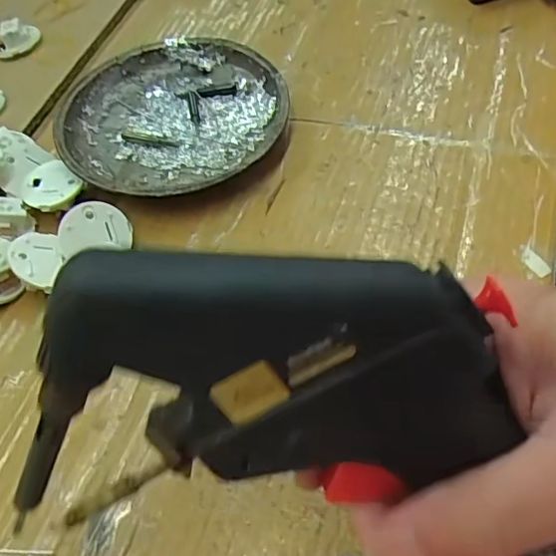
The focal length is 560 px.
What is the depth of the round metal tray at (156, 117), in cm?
36.1
